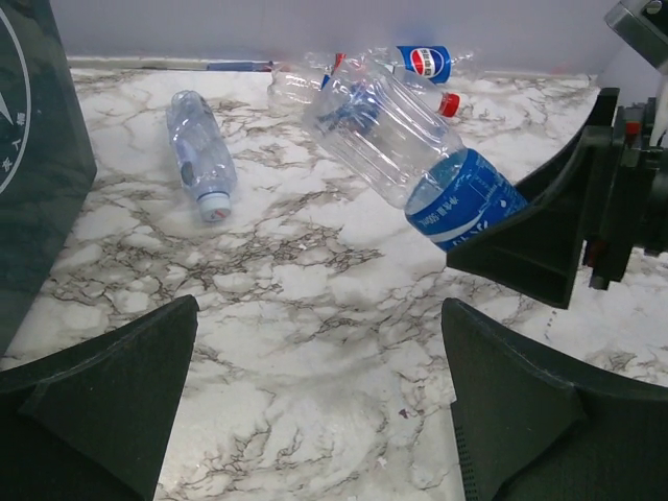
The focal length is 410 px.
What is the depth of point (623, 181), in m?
0.20
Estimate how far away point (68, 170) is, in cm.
35.8
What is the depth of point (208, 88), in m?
0.55
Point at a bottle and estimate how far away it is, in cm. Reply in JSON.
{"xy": [207, 171], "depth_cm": 43.2}
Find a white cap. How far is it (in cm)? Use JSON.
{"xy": [214, 204], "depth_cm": 41.7}
